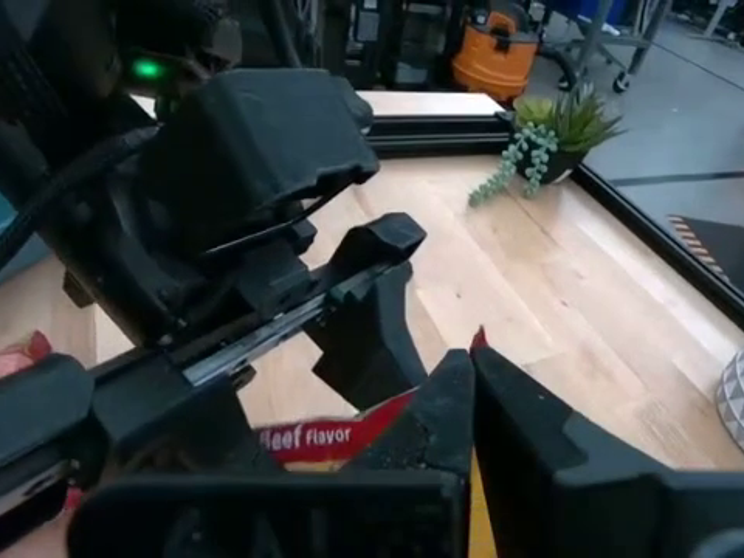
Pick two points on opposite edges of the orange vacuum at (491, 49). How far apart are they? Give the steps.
Actual size ≈ 41.6 cm
Edges: (463, 39), (530, 64)
Apparent size = √((530 - 463)² + (64 - 39)²) = 72 px
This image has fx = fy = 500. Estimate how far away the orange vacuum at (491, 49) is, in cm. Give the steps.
Distance = focal length · actual size / apparent size = 500 · 41.6 / 72 = 288.9 cm
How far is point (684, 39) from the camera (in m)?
4.94
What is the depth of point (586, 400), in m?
0.38
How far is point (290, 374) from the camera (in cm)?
33.8
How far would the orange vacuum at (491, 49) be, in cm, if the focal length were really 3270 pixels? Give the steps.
Distance = focal length · actual size / apparent size = 3270 · 41.6 / 72 = 1889.3 cm
